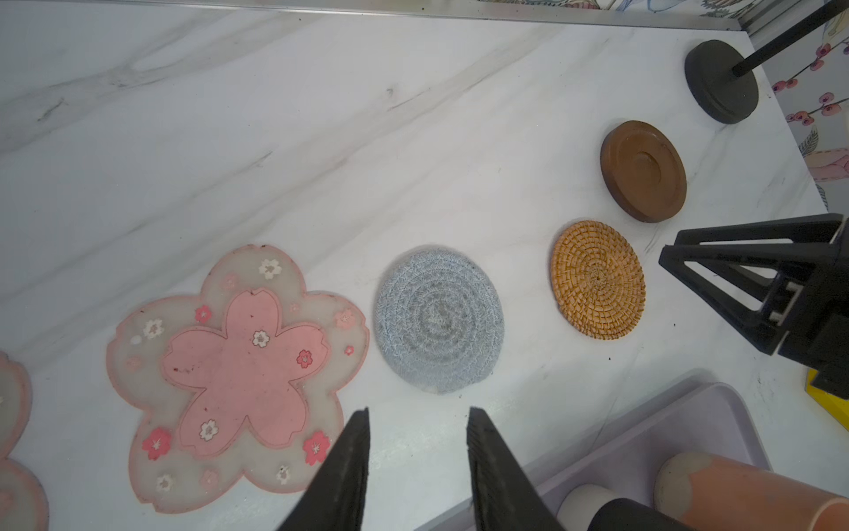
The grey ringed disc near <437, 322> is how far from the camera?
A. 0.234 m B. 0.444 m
A. 0.234 m
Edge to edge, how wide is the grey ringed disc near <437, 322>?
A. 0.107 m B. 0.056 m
A. 0.107 m
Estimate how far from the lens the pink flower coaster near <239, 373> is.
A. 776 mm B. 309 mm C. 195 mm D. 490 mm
C. 195 mm
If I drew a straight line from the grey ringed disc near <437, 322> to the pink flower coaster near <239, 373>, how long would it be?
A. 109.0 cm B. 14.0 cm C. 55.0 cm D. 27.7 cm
B. 14.0 cm
